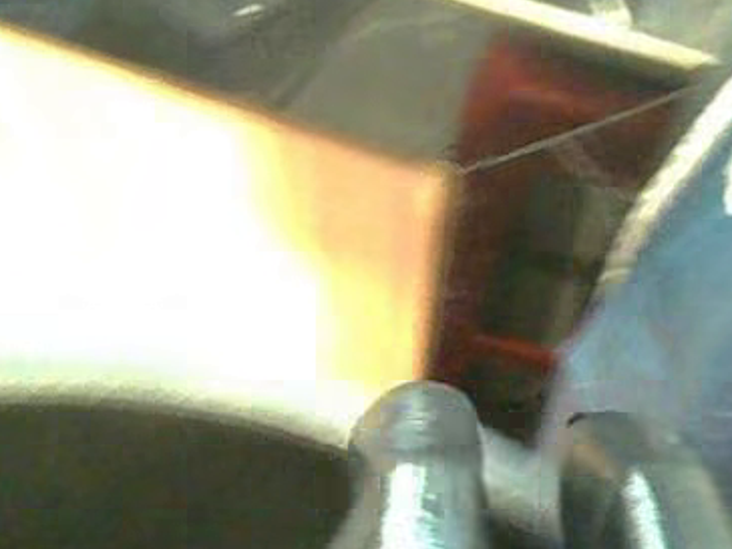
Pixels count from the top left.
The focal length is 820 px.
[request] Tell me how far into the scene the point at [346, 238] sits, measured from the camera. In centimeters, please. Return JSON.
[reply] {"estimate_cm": 48.5}
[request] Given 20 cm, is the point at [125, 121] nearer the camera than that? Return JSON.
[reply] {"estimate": false}
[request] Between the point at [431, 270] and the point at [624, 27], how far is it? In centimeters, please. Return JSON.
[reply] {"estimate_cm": 18.8}
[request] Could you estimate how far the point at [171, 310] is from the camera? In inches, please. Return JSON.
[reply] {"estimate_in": 25.5}
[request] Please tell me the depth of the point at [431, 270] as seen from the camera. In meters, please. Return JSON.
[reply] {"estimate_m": 0.470}
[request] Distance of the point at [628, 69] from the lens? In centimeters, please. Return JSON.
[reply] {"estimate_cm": 32.6}
